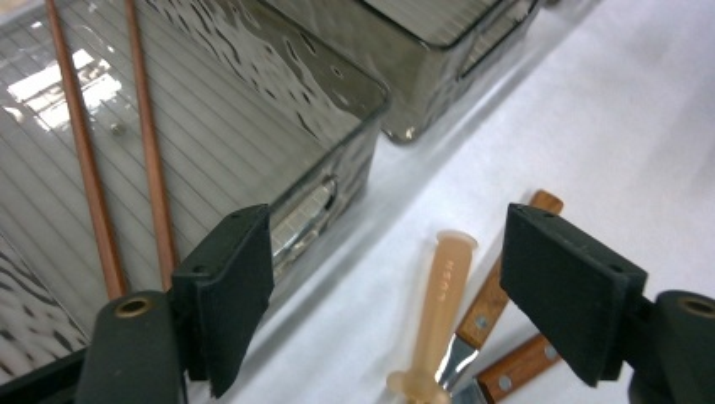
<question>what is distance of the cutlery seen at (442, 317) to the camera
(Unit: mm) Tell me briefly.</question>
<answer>Roughly 168 millimeters.</answer>
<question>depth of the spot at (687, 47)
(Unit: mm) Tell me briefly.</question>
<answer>About 277 millimeters.</answer>
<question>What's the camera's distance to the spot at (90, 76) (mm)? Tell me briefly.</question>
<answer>Somewhere near 225 millimeters.</answer>
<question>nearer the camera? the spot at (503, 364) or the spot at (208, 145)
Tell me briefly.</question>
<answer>The spot at (503, 364) is nearer.</answer>
